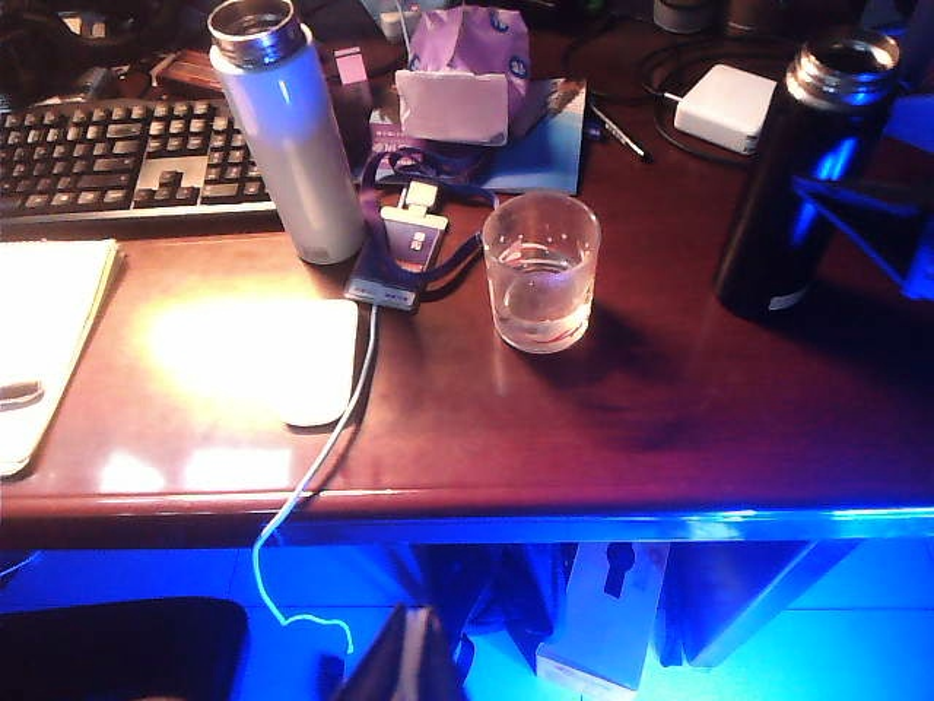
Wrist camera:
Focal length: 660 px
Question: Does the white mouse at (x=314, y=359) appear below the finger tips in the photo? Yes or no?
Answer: No

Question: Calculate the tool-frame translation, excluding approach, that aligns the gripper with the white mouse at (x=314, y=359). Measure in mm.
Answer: left 118, then down 166

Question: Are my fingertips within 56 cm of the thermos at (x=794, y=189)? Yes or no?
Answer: Yes

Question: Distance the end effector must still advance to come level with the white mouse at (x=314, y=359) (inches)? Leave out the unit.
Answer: 14.4

